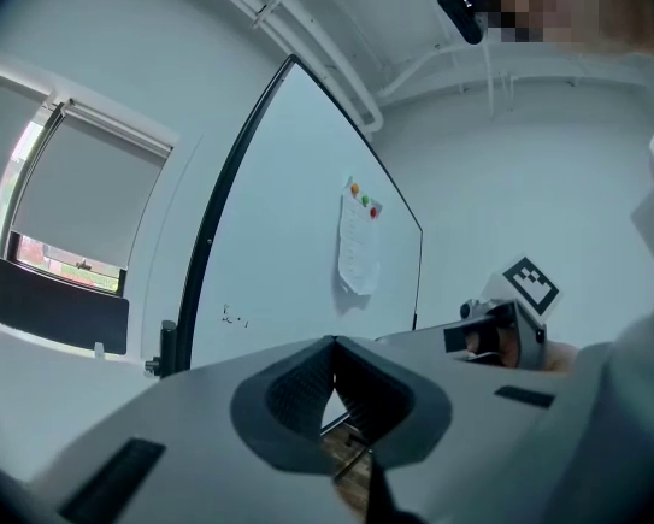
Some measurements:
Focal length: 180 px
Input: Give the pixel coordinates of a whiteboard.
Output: (295, 240)
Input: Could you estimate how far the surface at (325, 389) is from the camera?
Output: 96mm
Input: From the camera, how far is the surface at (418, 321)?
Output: 1163mm
